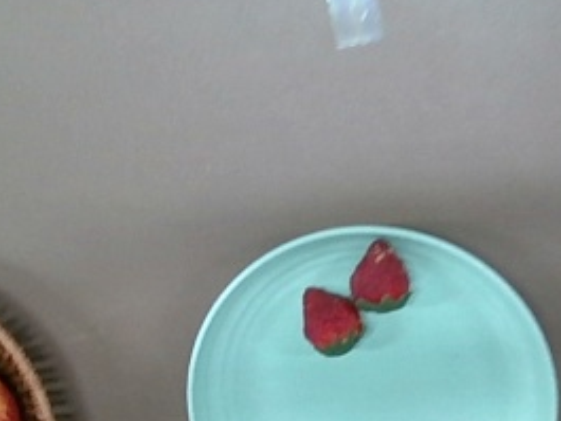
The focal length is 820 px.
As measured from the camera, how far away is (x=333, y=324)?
420mm

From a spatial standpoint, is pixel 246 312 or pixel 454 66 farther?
pixel 246 312

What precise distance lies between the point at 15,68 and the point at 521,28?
0.264m

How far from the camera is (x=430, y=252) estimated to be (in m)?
0.419

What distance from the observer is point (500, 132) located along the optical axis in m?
0.418

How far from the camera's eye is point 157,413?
47.6 cm

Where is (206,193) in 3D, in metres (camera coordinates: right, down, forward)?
(-0.039, -0.008, 0.450)

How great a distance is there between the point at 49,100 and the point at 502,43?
0.239 meters

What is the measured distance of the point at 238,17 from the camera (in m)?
0.431

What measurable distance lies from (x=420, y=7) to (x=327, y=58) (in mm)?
53

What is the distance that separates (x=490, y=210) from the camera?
0.426 m

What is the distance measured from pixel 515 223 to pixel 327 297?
0.350 ft

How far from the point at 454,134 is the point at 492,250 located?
0.213 feet

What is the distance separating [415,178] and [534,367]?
117mm

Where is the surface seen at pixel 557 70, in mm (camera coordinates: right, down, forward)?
(140, -70, 408)

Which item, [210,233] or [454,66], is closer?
[454,66]

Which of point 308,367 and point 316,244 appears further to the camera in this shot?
point 308,367

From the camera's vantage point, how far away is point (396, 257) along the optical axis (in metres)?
0.420

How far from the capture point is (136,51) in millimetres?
443

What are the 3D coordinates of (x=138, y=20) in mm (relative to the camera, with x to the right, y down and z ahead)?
(-71, -97, 440)

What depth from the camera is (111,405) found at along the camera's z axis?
0.480 m
